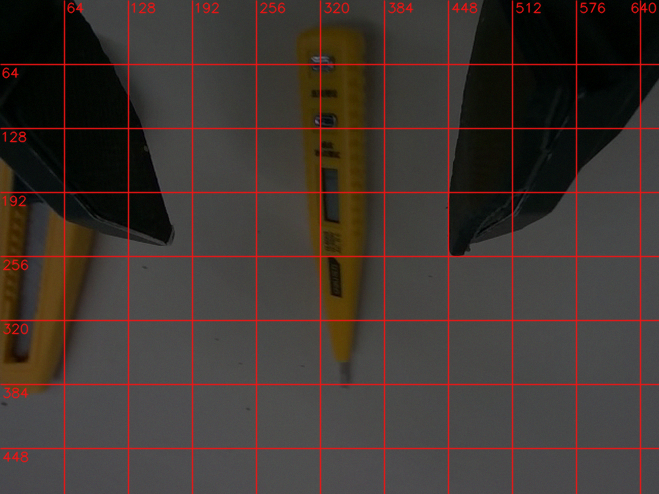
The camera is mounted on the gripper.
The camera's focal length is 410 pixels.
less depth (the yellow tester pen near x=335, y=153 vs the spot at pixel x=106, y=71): The spot at pixel x=106, y=71
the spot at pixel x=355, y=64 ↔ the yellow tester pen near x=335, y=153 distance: 2.5 cm
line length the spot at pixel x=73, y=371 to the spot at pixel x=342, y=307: 12.0 cm
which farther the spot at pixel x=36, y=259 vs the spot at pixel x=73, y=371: The spot at pixel x=73, y=371
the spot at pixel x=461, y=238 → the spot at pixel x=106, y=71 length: 7.8 cm
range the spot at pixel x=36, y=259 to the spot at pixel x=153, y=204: 8.4 cm
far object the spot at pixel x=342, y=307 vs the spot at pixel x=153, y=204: The spot at pixel x=342, y=307
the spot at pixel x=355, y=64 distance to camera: 10.8 cm
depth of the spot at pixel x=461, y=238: 8.9 cm
